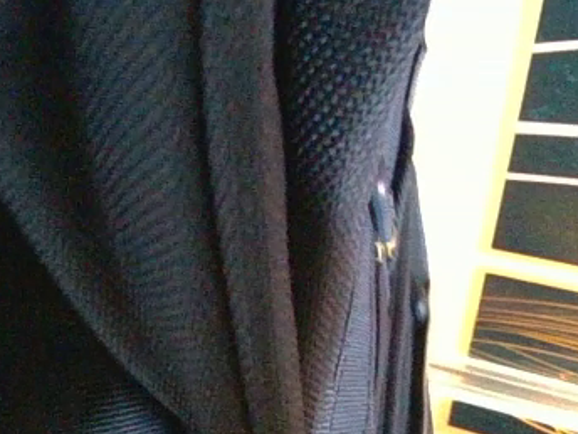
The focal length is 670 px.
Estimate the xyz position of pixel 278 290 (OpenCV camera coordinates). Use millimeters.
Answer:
(-1, 7, 66)

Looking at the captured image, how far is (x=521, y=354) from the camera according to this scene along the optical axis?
2.494 feet

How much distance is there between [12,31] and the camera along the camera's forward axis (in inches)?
2.86

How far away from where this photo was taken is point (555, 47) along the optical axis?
41.1cm

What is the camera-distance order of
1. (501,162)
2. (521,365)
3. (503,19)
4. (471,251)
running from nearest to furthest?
1. (503,19)
2. (501,162)
3. (471,251)
4. (521,365)

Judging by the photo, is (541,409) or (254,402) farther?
(541,409)

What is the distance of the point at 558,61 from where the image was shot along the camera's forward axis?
419mm

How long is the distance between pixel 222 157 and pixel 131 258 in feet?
0.062

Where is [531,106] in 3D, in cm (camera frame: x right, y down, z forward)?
(16.2, -7.3, 45.5)

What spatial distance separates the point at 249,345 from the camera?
0.221 feet

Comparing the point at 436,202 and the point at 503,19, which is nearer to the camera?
the point at 503,19

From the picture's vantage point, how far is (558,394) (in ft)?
2.603

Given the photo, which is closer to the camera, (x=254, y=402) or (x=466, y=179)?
(x=254, y=402)

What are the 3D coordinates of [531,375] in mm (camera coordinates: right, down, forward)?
(291, 190, 797)

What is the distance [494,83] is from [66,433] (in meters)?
0.406

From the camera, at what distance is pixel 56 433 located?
0.308 ft

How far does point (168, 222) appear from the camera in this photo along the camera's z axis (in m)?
0.069

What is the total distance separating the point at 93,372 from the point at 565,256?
0.556 m

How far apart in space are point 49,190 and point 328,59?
1.41 inches

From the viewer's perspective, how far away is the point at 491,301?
0.689 m

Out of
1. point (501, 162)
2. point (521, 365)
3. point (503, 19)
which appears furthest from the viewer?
point (521, 365)

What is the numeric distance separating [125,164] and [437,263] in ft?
2.008
